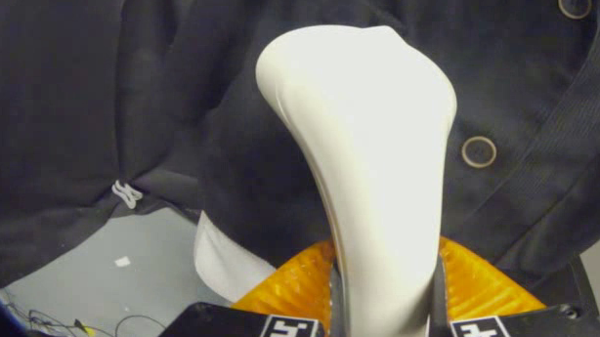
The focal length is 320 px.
Could you estimate how far the spot at pixel <559, 254> is from the camera? Answer in mm. Just the number. Answer: 191
Could you estimate how far the white garment steamer at <366, 175> is from the camera? Answer in mm. Just the number. Answer: 108
Could you estimate how far the spot at pixel <297, 262> is from the camera? Answer in mm. Just the number. Answer: 122
Could you estimate how far the spot at pixel <536, 97> is from the camera? Answer in mm. Just the number. Answer: 131
Could you estimate how far the spot at pixel <358, 284> is from the camera? Answer in mm. Just the number. Answer: 108
